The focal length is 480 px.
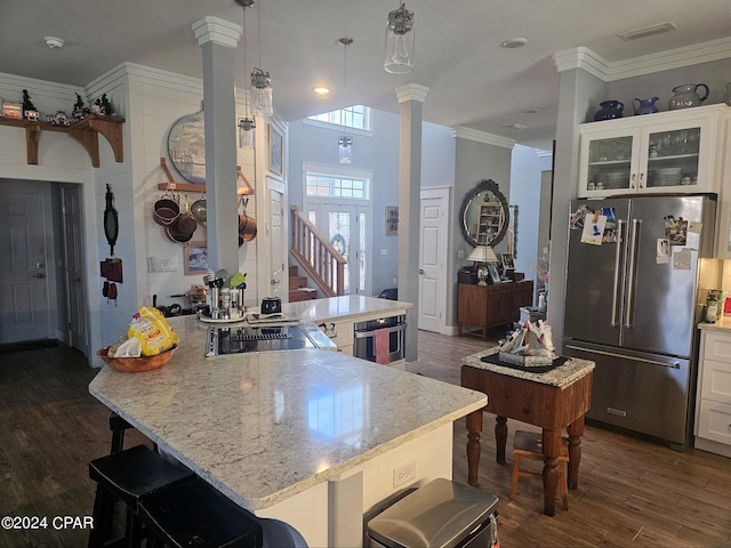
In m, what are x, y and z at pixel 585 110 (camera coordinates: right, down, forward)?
(1.77, -1.32, 3.84)

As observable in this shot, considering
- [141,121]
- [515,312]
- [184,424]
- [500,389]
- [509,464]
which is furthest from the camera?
[515,312]

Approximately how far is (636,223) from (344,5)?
7.99ft

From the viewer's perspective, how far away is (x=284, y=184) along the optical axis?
235 inches

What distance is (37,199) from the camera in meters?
5.94

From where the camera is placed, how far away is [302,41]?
3502mm

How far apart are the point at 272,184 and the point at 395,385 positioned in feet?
13.1

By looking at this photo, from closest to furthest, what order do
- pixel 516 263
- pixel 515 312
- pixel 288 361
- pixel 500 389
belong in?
1. pixel 288 361
2. pixel 500 389
3. pixel 515 312
4. pixel 516 263

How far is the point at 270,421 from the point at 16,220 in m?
5.99

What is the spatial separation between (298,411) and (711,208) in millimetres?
3151

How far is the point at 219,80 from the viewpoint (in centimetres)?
325

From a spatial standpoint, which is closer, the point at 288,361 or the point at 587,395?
the point at 288,361

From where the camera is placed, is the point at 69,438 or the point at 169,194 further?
the point at 169,194

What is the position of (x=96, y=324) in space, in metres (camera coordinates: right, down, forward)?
(-2.83, 0.53, 5.02)

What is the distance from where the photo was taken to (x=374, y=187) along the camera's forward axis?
914 cm

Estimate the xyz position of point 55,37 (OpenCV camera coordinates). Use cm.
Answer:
(-225, -172, 346)

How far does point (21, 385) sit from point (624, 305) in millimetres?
5244

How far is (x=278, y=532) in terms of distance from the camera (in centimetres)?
143

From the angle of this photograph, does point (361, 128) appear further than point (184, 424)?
Yes

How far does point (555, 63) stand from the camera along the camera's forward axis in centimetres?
380

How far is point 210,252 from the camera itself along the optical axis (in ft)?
11.3

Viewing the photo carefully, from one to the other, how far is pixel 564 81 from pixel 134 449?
3.83 m

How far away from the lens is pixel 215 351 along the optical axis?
2318 mm
